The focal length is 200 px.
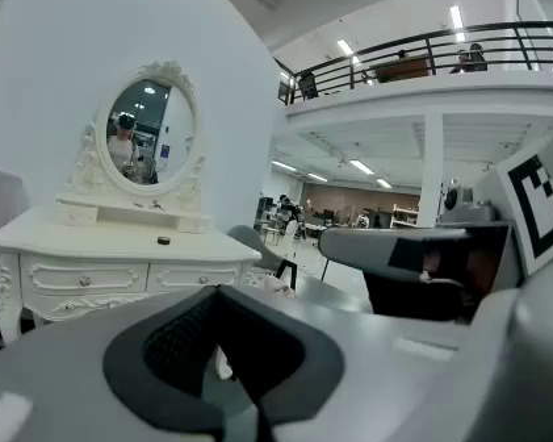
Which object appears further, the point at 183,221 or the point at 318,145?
the point at 318,145

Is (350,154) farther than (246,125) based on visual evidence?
Yes

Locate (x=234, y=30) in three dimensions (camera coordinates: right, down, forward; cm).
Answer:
(-19.6, -125.6, 95.1)

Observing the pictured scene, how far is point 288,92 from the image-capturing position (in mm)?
3825

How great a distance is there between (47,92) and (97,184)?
50.1cm

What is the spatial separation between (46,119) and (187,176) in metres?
0.751

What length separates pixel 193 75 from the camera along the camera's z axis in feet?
2.742

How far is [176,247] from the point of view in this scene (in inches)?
26.71

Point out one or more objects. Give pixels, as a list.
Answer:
- oval mirror (147, 130)

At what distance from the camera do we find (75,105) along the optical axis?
0.478m

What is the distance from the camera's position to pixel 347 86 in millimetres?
3301

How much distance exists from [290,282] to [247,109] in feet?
4.044

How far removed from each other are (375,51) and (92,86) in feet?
15.096

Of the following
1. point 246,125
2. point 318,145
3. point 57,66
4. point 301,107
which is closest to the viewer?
point 57,66

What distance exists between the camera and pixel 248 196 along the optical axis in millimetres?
1349

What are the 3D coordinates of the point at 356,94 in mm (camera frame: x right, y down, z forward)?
(1366, -1907, 2791)

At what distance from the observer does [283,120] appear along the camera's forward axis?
3984 mm

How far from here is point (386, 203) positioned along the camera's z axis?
19.132 ft
